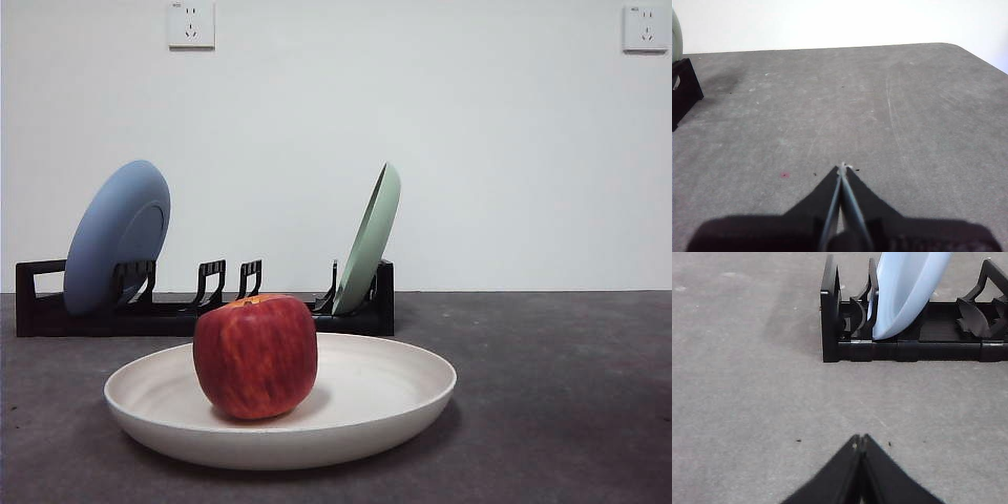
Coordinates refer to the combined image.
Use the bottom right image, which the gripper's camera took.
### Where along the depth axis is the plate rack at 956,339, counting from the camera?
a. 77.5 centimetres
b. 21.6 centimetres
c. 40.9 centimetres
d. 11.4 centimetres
c

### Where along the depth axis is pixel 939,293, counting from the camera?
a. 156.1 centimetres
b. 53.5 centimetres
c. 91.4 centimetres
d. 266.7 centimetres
b

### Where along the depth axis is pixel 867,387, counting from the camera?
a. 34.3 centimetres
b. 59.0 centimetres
a

